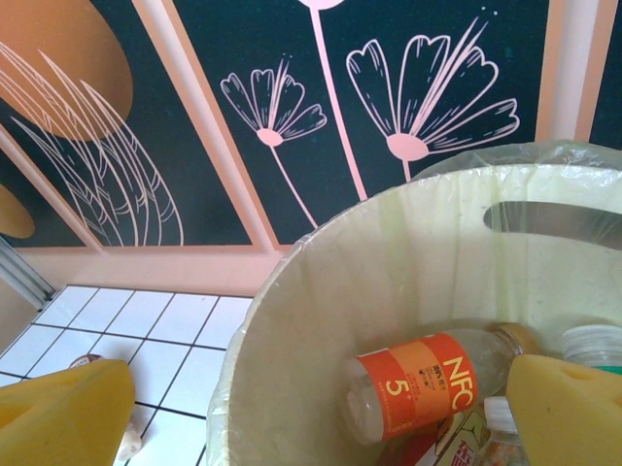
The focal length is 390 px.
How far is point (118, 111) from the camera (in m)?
0.458
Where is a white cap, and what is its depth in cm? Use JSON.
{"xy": [500, 419], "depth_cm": 24.9}
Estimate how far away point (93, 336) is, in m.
0.677
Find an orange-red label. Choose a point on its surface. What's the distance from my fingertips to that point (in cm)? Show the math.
Where the fingertips would meet: at (319, 378), depth ≈ 9.3 cm
Orange-red label: at (424, 378), depth ≈ 25.8 cm
Forward = object depth - fingertip depth = 25.8 - 9.3 = 16.5 cm
Right of the fingertips ≈ 7.5 cm
Down from the fingertips ≈ 6.1 cm
Distance = √(forward² + right² + down²) = √(16.5² + 7.5² + 6.1²) = 19.1 cm
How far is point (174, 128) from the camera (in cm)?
45.3
